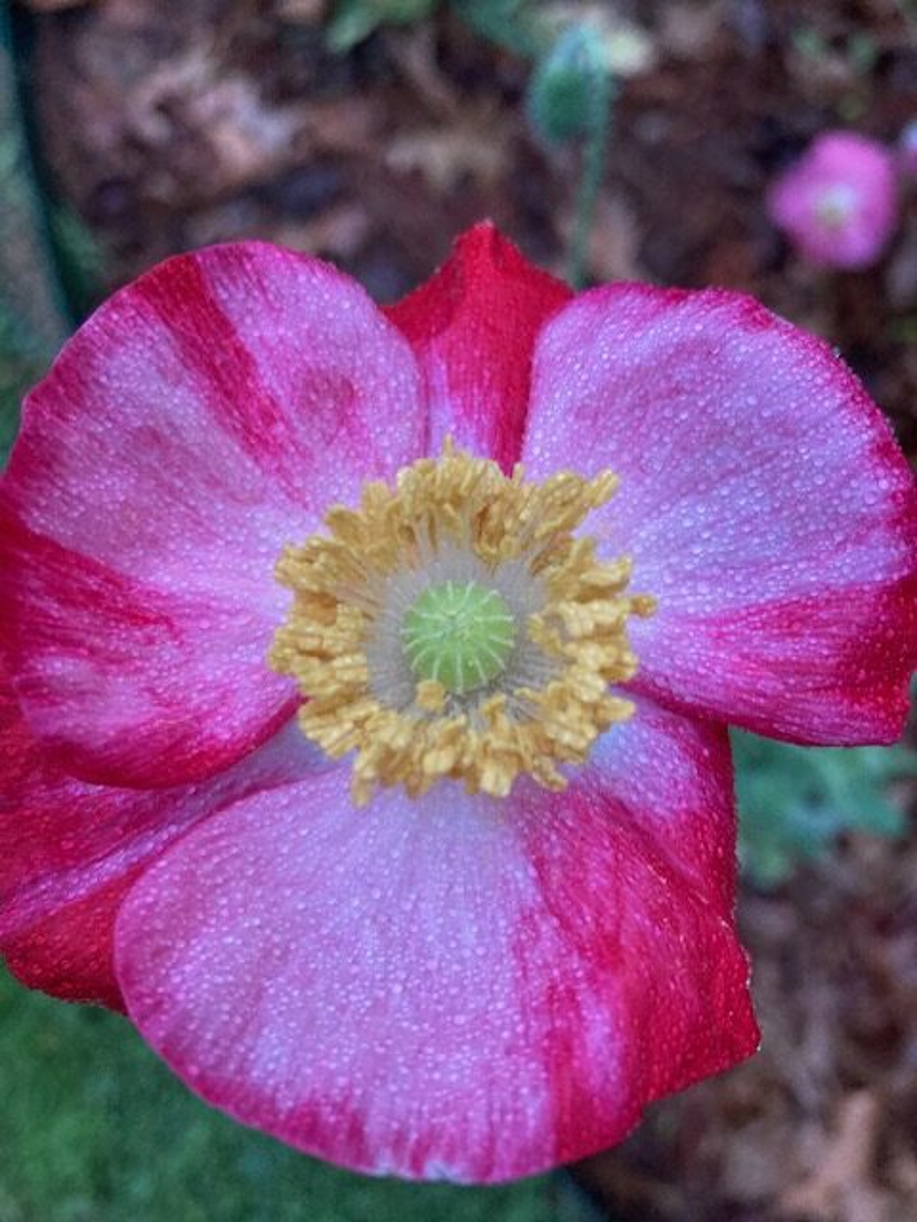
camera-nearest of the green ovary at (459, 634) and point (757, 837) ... green ovary at (459, 634)
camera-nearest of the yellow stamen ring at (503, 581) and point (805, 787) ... yellow stamen ring at (503, 581)
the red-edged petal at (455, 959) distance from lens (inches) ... 7
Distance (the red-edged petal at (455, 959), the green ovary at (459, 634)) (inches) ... 1
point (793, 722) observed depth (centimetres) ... 17
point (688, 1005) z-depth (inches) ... 6
